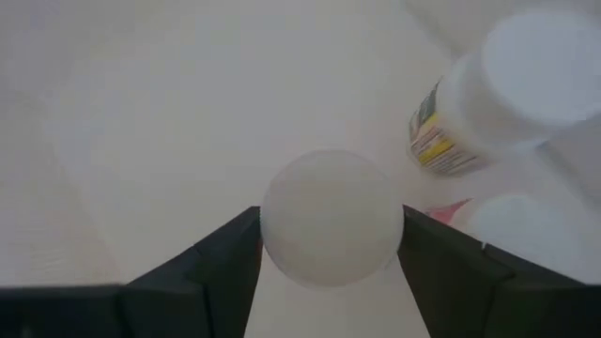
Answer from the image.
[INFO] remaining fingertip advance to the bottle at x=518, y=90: 0.5 inches.
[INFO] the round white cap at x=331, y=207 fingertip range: 0.8 inches.
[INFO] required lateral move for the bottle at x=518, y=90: Right.
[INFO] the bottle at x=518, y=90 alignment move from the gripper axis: 2.6 inches to the right, then 1.8 inches up.
